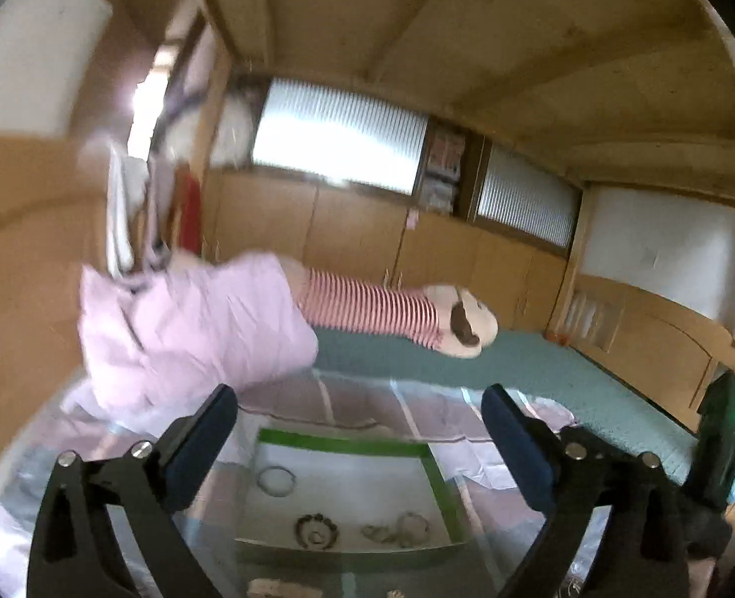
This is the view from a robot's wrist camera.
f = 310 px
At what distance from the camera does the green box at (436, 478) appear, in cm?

39.8 cm or so.

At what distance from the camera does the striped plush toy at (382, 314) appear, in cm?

107.0 cm or so.

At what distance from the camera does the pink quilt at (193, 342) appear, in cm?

51.5 cm or so.

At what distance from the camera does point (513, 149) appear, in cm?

120.6 cm or so.

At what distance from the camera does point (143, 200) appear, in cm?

58.2 cm or so.

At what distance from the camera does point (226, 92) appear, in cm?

89.5 cm or so.

